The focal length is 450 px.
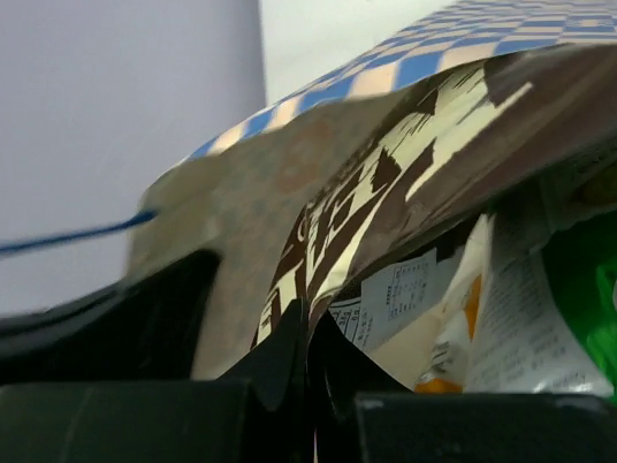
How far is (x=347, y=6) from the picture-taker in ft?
1.59

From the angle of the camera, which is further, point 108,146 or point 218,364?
point 108,146

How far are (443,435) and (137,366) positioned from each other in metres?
0.21

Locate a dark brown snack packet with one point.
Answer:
(419,159)

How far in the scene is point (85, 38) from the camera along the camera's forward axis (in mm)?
535

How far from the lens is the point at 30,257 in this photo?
20.31 inches

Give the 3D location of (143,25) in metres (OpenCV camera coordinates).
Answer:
(-0.208, -0.258, 0.576)

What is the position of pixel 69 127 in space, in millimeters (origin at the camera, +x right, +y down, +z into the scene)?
(-279, -121, 531)

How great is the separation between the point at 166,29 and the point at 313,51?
0.679 ft

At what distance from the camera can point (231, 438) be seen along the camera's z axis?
0.03m

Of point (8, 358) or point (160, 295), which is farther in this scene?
point (160, 295)

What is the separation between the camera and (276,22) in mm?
577

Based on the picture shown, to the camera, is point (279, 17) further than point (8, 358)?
Yes

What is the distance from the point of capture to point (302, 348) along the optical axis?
0.326 feet

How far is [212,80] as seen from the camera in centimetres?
64.3

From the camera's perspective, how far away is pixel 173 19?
1.968 feet

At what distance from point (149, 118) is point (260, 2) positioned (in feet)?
0.68
